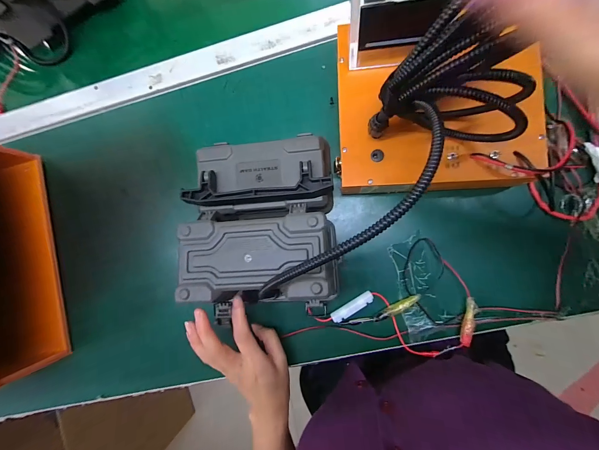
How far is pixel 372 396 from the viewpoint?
0.29 m

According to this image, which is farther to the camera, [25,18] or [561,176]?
[25,18]

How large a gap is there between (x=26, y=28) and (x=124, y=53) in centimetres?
12.3

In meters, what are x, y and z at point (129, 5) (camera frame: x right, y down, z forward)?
(-0.259, -0.335, 0.425)

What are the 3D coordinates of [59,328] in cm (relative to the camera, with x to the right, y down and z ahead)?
(-33.4, 14.4, 38.8)

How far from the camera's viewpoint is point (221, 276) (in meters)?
0.28

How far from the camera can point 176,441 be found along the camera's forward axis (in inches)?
47.50

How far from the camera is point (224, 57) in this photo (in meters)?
0.38

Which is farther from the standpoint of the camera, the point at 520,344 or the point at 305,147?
the point at 520,344

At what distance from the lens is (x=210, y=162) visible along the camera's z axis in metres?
0.34

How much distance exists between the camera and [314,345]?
1.167 feet

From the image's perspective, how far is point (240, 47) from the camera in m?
0.38

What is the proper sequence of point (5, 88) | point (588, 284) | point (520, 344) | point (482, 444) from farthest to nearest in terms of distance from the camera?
point (520, 344)
point (5, 88)
point (588, 284)
point (482, 444)

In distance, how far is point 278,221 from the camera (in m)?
0.28

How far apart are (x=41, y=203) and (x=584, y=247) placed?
0.70 metres

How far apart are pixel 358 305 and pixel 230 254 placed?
0.547 ft

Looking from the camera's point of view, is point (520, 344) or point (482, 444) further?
point (520, 344)

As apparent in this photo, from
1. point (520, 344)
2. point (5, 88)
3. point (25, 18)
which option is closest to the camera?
point (25, 18)

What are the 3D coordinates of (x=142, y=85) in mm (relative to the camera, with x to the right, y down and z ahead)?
(-223, -197, 395)

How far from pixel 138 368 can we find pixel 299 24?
1.819 ft

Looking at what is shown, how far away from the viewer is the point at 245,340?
0.29m

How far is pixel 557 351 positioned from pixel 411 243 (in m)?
0.95

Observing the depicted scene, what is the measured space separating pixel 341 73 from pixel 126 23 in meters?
0.38
